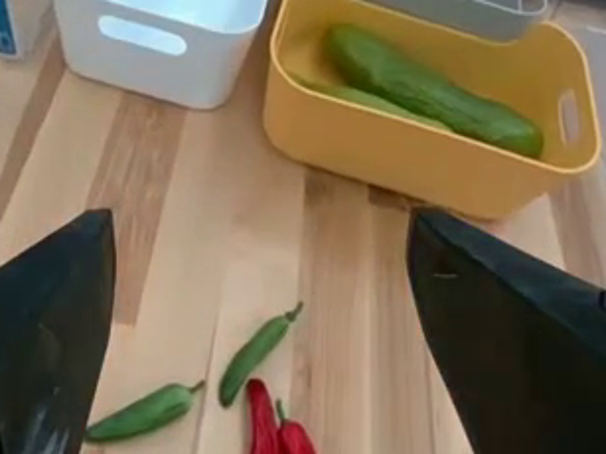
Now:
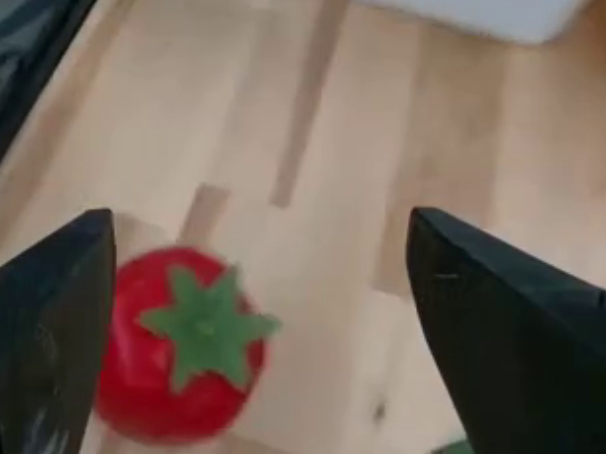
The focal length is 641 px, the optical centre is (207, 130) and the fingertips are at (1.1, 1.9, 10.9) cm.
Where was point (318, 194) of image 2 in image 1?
[17, 235]
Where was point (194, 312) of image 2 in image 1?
out of view
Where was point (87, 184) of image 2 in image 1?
out of view
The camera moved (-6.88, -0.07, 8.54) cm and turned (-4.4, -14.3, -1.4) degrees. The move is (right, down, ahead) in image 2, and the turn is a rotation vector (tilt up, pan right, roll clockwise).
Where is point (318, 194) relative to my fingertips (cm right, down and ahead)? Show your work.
Same point in image 1: (17, 235)
Lens distortion: small
Corrected for the turn = (17, 235) rotated by (4.4, 14.3, 1.4) degrees = (181, 179)
Shift in x = 181 - 318 = -137 px
Pixels from centre = 181 - 207 = -26 px
Depth = (focal length · move right - pixels from centre · move ahead) / shift = (641 · (-6.88) - (-26) · 8.54) / (-137) = (-4410.08 - (-222.04)) / (-137) = -4188.04 / (-137) = 30.6 cm
Right of the camera = (x - centre x) · depth / focal length = (318 - 207) · 30.6 / 641 = 5.3 cm
Down from the camera = (y - centre y) · depth / focal length = (194 - 130) · 30.6 / 641 = 3.1 cm
Offset = (right, down, depth) - fingertips = (5.3, 3.1, 30.6) - (1.1, 1.9, 10.9) = (4.2, 1.2, 19.7) cm
Would the fingertips close on that exact spot? no
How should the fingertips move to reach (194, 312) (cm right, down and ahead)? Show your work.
Same point in image 1: out of view, so can't triangulate
Depth by eye ≈ 21.1 cm
Right of the camera = (x - centre x) · depth / focal length = (194 - 207) · 21.1 / 641 = -0.4 cm
Down from the camera = (y - centre y) · depth / focal length = (312 - 130) · 21.1 / 641 = 6.0 cm
Offset = (right, down, depth) - fingertips = (-0.4, 6.0, 21.1) - (1.1, 1.9, 10.9) = (-1.5, 4.1, 10.2) cm
Would the fingertips close on that exact spot? no
